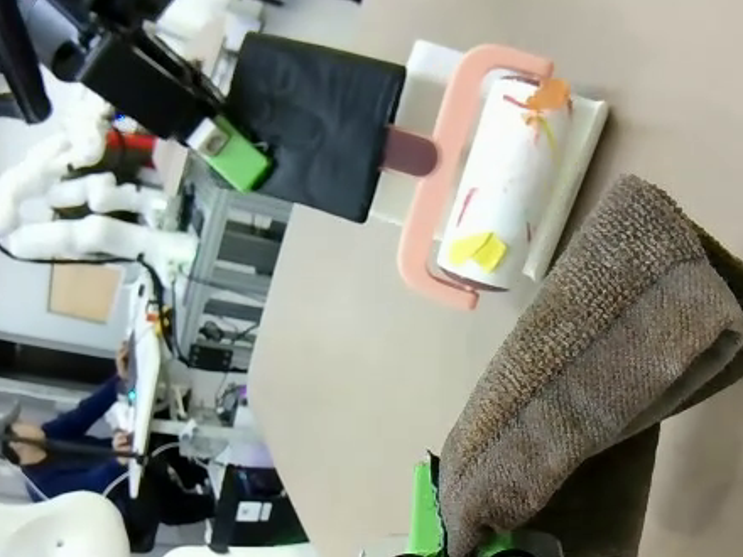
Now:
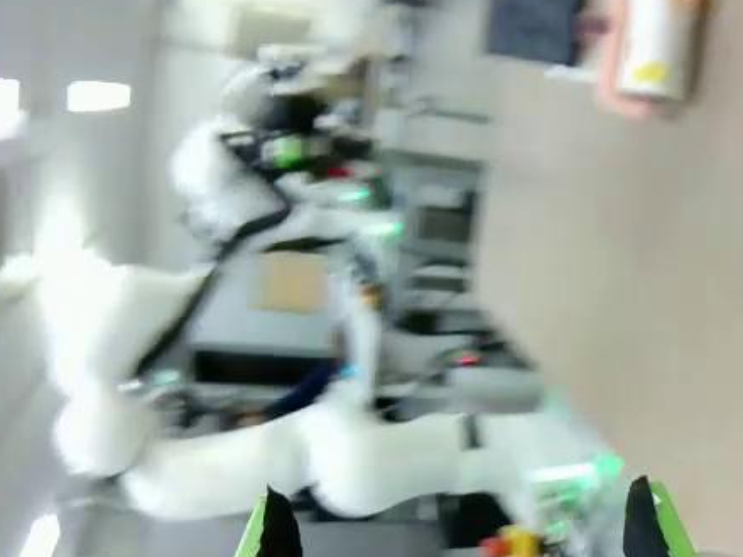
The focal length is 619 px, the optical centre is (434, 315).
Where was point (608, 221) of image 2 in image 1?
[394, 399]
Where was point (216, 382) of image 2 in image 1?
[7, 376]
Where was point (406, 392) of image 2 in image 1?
[184, 431]
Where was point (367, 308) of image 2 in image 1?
[153, 332]
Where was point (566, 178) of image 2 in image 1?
[352, 311]
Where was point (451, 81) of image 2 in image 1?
hidden
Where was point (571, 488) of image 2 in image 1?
out of view
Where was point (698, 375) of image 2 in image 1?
out of view
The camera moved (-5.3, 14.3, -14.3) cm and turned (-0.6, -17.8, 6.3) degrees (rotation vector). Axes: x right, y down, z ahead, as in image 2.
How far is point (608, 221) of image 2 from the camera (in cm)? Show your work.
Match in image 1: (394, 399)
Lens distortion: small
With the camera's turn undone = (394, 399) rotated by (0.6, 17.8, -6.3) degrees = (599, 388)
Disparity in y = 388 − 221 = 167 px
Pixels from centre = 388 − 315 = 73 px
Depth = (focal length × move down − pixels from centre × move ahead) ÷ disparity = (619 × 14.3 − 73 × (-14.3)) ÷ 167 = (8851.7 − (-1043.9)) ÷ 167 = 9895.6 ÷ 167 = 59.3 cm
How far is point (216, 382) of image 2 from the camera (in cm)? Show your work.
Match in image 1: (7, 376)
Lens distortion: too large to triangulate
Depth ≈ 541.6 cm
